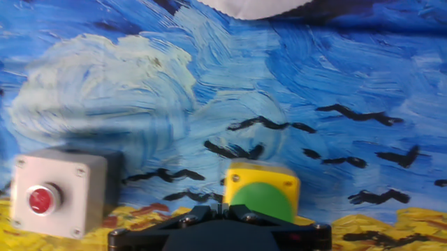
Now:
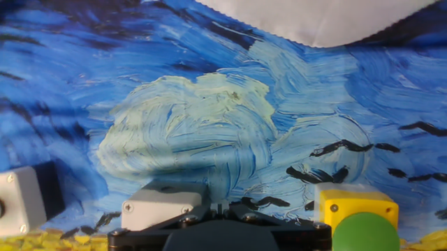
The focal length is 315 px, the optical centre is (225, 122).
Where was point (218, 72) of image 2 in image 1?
[140, 35]
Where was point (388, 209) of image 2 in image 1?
[288, 183]
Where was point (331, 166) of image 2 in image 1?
[247, 142]
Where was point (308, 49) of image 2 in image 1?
[233, 21]
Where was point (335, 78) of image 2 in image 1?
[257, 53]
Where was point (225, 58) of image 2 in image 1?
[149, 22]
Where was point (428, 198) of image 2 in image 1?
[342, 182]
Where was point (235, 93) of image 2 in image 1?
[156, 59]
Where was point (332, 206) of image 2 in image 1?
[233, 176]
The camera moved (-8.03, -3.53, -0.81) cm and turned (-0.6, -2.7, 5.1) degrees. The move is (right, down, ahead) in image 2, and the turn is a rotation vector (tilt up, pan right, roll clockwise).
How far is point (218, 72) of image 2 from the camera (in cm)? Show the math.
In image 1: (140, 35)
Lens distortion: small
Corrected for the turn = (140, 35) rotated by (0.6, 2.7, -5.1) degrees = (148, 40)
Parallax in x = 148 - 218 = -70 px
Pixels from centre = 148 - 225 = -77 px
Depth = (focal length × move right - pixels from centre × move ahead) / parallax = (315 × (-8.03) - (-77) × (-0.81)) / (-70) = (-2529.45 - 62.37) / (-70) = -2591.82 / (-70) = 37.0 cm
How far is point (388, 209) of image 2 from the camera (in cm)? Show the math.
In image 1: (288, 183)
Lens distortion: small
Corrected for the turn = (288, 183) rotated by (0.6, 2.7, -5.1) degrees = (309, 174)
Parallax in x = 309 - 388 = -79 px
Pixels from centre = 309 - 225 = 84 px
Depth = (focal length × move right - pixels from centre × move ahead) / parallax = (315 × (-8.03) - 84 × (-0.81)) / (-79) = (-2529.45 - (-68.04)) / (-79) = -2461.41 / (-79) = 31.2 cm
